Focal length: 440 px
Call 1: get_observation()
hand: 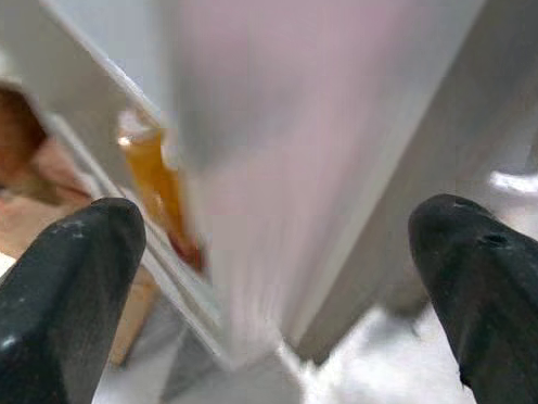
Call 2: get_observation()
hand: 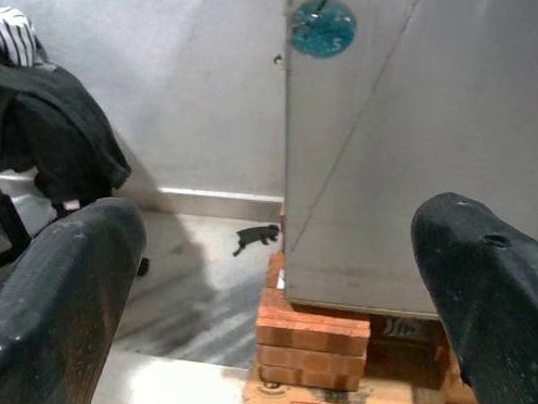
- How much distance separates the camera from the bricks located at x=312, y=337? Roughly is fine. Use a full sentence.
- Seen from the camera, the bricks located at x=312, y=337 lie at a depth of 80 cm.
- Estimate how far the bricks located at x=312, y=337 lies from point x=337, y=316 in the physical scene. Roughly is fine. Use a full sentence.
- From point x=337, y=316 to the bricks located at x=312, y=337 it is 6 cm.
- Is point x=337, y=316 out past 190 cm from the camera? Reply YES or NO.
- NO
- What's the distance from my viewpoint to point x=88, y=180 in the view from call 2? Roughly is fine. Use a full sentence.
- In camera coordinates, point x=88, y=180 in the view from call 2 has a depth of 83 cm.
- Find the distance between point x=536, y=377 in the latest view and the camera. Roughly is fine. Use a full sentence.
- The distance between the lens and point x=536, y=377 in the latest view is 7 cm.
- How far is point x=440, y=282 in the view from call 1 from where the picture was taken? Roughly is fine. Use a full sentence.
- The depth at point x=440, y=282 in the view from call 1 is 9 cm.
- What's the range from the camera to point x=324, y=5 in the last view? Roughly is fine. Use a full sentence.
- Along the camera's viewing axis, point x=324, y=5 in the last view is 49 cm out.
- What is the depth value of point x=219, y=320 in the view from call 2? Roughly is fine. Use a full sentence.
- The distance from the camera to point x=219, y=320 in the view from call 2 is 103 cm.
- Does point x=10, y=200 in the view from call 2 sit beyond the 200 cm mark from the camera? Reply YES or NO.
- NO
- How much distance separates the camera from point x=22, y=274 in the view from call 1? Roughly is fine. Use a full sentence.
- The depth at point x=22, y=274 in the view from call 1 is 6 cm.
